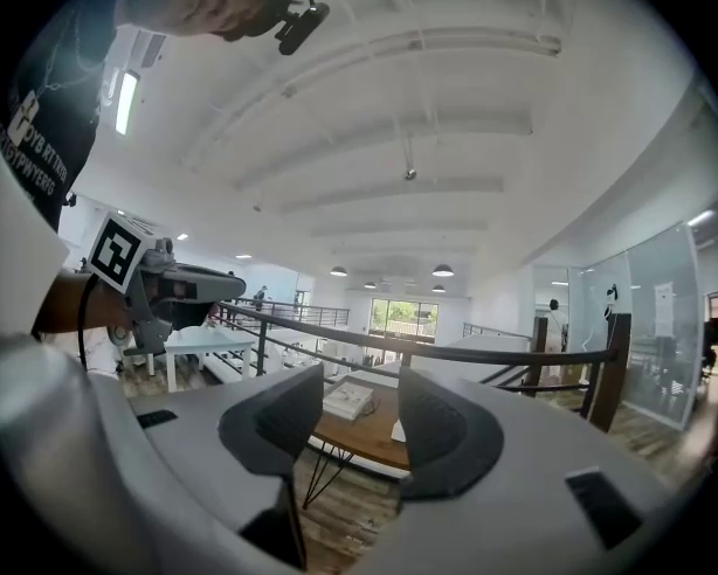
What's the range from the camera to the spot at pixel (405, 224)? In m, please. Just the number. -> 4.823
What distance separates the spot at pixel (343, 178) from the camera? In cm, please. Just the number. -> 331.8
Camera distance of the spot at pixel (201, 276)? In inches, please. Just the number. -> 6.8
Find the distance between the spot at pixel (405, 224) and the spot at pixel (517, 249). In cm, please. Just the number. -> 301.2
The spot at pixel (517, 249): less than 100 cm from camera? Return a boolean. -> False
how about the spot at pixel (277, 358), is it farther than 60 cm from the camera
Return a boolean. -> True
